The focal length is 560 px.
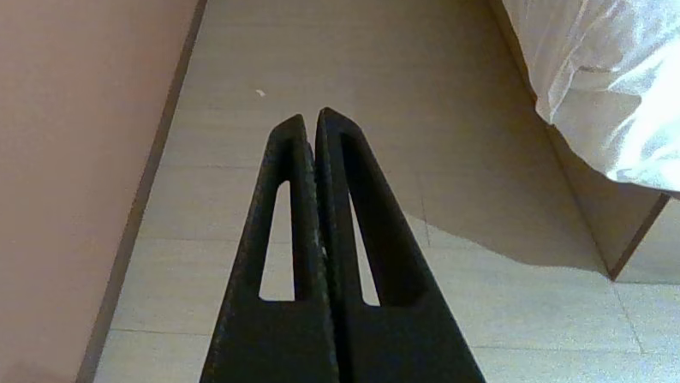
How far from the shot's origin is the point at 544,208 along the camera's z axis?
113.0 cm

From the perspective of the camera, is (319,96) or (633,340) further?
(319,96)

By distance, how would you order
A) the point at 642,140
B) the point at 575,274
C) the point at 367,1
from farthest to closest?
the point at 367,1
the point at 575,274
the point at 642,140

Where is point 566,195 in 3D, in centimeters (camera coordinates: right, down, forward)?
(43.2, 0.5, 115.8)

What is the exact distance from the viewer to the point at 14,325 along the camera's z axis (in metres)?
0.602

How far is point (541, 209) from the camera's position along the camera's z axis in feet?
3.708

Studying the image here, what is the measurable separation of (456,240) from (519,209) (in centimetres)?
15.4

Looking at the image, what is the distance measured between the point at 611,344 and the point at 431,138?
1.679 feet

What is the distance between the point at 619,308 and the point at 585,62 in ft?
1.533

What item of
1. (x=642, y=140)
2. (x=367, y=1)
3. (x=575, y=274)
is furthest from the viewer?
(x=367, y=1)

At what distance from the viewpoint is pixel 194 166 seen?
114.3 cm

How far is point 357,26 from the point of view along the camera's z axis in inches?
59.97

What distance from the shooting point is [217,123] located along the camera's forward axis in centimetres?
123.5

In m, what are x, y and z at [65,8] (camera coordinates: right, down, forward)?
(-0.361, -0.241, 0.680)

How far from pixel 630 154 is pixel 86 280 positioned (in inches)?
30.20

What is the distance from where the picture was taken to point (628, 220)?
0.968 metres

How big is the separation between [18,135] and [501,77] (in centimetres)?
112.1

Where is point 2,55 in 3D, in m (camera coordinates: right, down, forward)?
(-0.357, -0.144, 0.542)

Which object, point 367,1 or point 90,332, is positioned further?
point 367,1

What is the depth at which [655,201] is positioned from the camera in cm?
89.7

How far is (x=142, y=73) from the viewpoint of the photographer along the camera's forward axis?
3.352 feet

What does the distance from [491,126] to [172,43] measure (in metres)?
0.737

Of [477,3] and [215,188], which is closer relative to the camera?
[215,188]
